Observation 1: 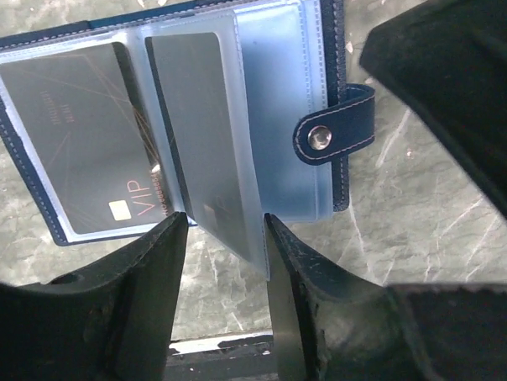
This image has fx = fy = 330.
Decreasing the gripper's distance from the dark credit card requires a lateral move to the left.
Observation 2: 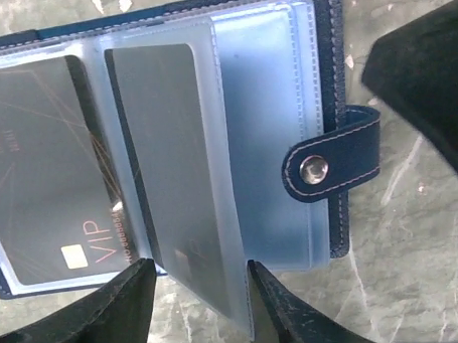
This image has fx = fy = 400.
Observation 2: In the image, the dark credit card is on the left.
